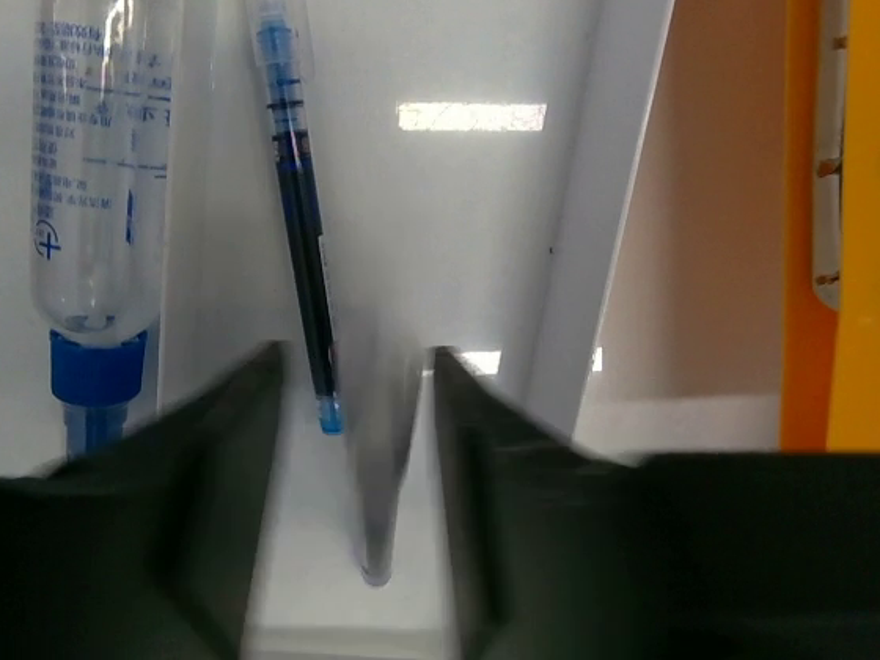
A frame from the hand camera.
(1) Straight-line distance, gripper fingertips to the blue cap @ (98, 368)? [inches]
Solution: Measured at the fingertips, my distance to the blue cap @ (98, 368) is 2.5 inches.
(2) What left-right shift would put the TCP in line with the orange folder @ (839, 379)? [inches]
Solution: Measured sideways from the fingers, the position of the orange folder @ (839, 379) is 4.0 inches right.
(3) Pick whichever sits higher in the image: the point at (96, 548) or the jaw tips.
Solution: The jaw tips are higher in the image.
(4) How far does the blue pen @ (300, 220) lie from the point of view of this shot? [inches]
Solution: The blue pen @ (300, 220) is at a depth of 6.4 inches.
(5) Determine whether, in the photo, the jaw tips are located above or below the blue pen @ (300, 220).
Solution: In the photo, the jaw tips are below the blue pen @ (300, 220).
